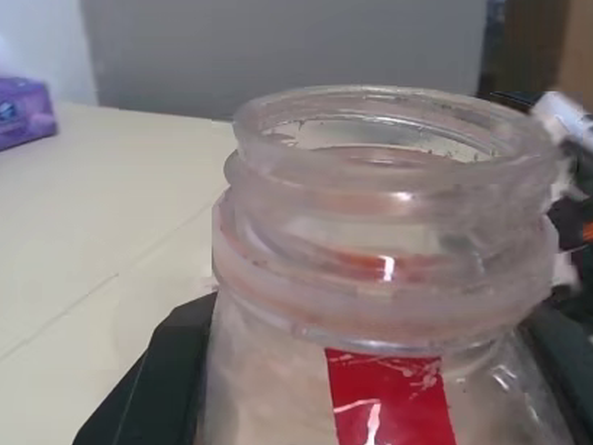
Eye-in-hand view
front-most of the surface at (x=87, y=52), the surface at (x=400, y=357) ... The surface at (x=400, y=357)
camera-to-bottle at (x=380, y=342) distance ... 6 cm
depth separation the surface at (x=585, y=406) to the surface at (x=74, y=68) ... 75 cm
depth to the surface at (x=579, y=342) ... 7 cm
lens-to-surface at (x=535, y=373) distance ... 7 cm
